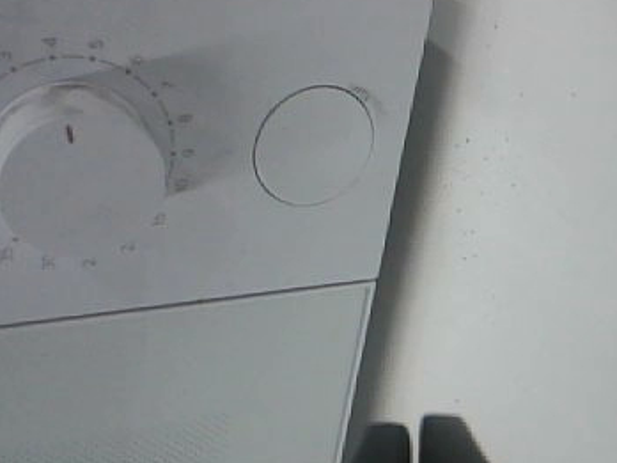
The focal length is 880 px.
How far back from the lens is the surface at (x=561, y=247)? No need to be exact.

Approximately 21 cm.

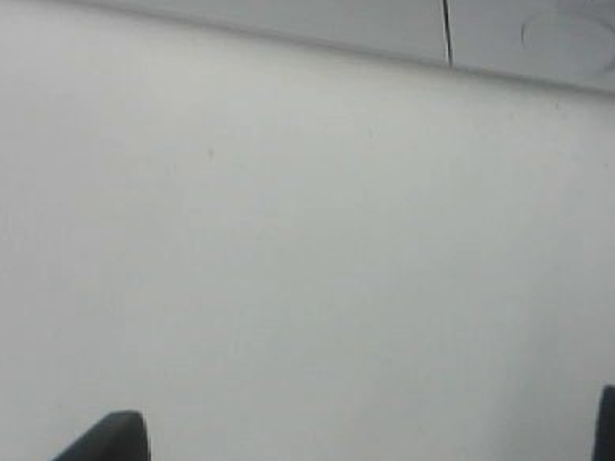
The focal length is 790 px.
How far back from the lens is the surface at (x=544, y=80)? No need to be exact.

Approximately 31 cm.

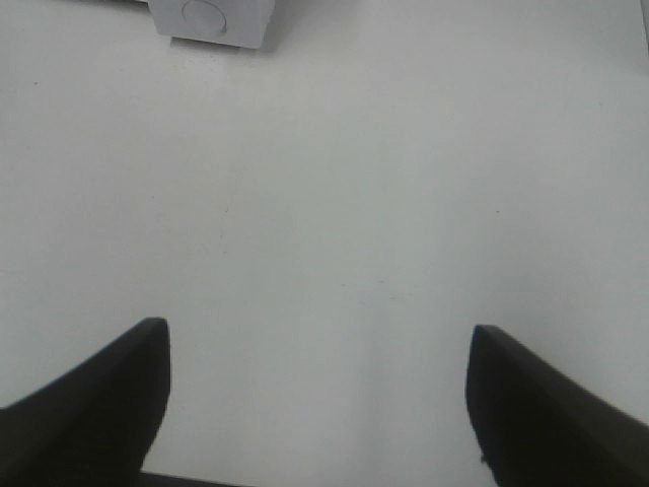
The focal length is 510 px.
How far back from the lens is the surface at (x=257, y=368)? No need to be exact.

Approximately 35 cm.

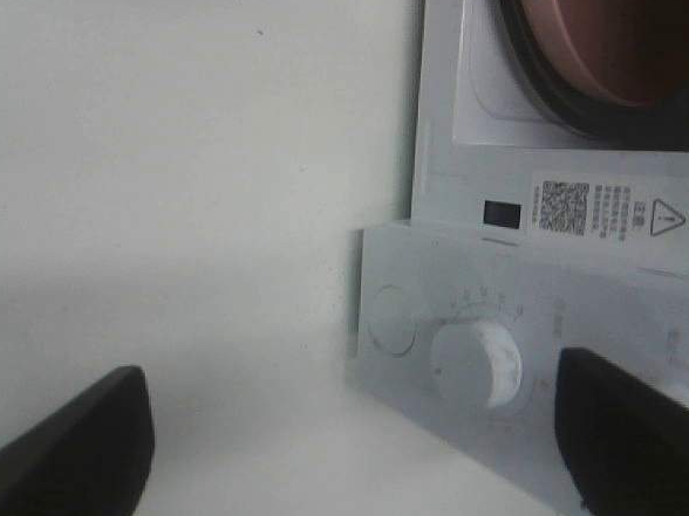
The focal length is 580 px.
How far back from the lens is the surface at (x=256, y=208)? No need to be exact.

Approximately 27 cm.

